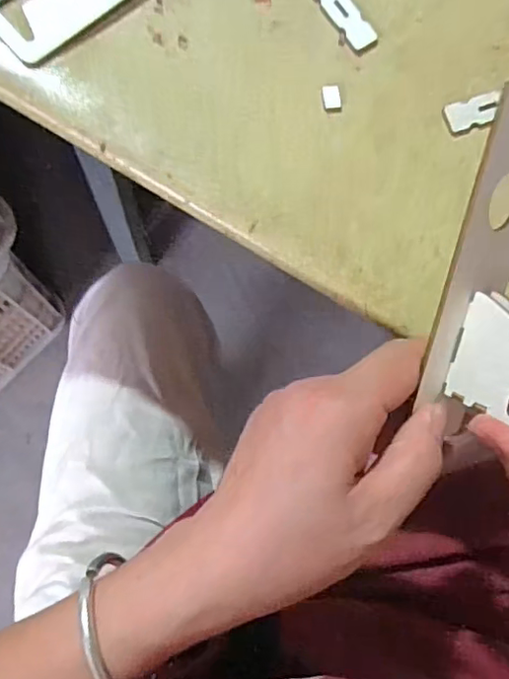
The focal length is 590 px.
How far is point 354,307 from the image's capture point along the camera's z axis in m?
0.31

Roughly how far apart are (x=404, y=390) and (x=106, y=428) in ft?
1.01

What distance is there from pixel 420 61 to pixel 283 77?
7.8cm

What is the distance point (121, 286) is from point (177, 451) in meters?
0.17

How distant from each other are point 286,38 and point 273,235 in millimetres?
112

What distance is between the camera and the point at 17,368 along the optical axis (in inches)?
39.76

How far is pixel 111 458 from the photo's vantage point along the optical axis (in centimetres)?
47.0

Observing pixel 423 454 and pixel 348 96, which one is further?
pixel 348 96

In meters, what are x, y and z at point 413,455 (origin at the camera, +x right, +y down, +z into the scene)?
(0.065, 0.047, 0.237)

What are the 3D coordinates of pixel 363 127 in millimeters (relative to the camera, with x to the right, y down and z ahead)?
(58, -112, 330)

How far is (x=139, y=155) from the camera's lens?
313 mm

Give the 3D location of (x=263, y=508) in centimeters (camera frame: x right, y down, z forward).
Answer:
(0.4, 6.5, 22.0)

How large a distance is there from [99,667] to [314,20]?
1.120 feet

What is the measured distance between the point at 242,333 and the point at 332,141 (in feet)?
2.47

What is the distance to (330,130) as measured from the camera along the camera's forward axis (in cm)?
32.6

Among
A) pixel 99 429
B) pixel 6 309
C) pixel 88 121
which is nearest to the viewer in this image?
pixel 88 121

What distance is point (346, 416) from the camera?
0.23 meters

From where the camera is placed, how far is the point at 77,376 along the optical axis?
0.52m

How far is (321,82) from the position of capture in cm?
33.4

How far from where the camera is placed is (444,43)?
348 mm

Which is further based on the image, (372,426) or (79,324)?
(79,324)

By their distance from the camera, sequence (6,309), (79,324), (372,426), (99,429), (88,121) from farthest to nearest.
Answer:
(6,309) > (79,324) > (99,429) > (88,121) > (372,426)
